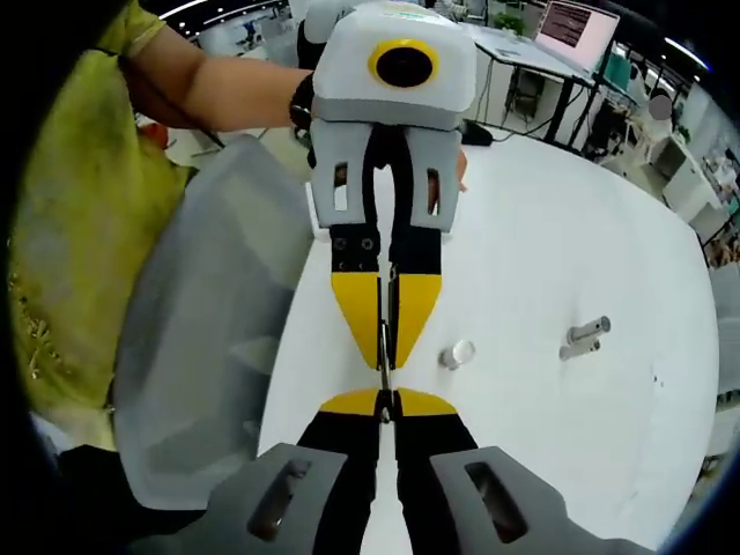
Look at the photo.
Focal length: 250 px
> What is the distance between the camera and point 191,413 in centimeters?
17.2 cm
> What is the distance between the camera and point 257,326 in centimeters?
27.5 cm
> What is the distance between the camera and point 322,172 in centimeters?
10.0 cm
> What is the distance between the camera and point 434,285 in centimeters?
12.0 cm
